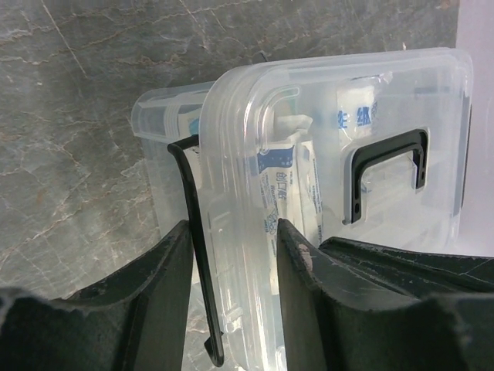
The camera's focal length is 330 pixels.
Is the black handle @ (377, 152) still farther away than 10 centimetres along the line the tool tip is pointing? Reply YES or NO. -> NO
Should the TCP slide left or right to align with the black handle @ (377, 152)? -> Right
